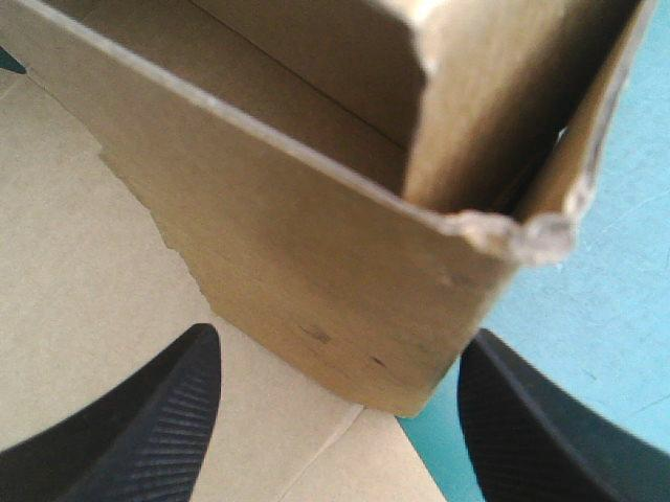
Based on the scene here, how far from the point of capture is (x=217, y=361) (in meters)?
0.118

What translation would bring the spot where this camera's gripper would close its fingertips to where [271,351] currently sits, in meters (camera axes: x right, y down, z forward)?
(-0.029, 0.025, 0.112)

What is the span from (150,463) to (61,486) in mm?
22

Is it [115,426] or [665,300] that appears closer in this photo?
[115,426]

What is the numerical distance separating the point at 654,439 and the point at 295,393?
148 millimetres

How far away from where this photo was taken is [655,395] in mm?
214

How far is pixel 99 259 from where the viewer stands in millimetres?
264

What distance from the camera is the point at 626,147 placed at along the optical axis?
0.248 meters

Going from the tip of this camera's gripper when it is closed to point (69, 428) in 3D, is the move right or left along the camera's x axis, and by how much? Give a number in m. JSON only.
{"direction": "left", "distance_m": 0.040}

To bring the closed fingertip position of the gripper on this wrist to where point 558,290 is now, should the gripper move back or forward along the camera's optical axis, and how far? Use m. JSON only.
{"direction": "forward", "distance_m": 0.110}

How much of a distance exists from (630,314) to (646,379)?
0.027m

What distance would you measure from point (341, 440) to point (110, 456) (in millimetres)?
171

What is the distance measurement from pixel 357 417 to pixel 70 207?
18.2 cm

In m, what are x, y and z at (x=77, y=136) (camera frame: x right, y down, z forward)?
(-0.141, -0.050, 0.287)

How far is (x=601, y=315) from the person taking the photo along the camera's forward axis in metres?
0.227

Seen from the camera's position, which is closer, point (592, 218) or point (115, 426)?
point (115, 426)

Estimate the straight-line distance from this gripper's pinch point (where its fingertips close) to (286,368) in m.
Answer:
0.120

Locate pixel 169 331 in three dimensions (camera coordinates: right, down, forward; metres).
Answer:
(-0.079, 0.050, 0.248)

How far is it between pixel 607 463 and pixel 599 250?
18.7 centimetres

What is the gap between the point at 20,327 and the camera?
0.258 metres

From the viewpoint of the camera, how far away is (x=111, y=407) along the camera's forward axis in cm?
8.2

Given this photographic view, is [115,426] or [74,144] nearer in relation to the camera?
[115,426]

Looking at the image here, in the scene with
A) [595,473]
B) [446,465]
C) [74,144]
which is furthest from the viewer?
[74,144]

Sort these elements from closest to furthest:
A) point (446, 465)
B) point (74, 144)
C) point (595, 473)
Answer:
point (595, 473) → point (446, 465) → point (74, 144)

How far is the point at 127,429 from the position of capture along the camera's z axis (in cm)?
7.6

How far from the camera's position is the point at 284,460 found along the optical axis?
0.734 ft

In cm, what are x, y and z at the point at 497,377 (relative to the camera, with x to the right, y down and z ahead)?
(3.0, 2.8, 9.6)
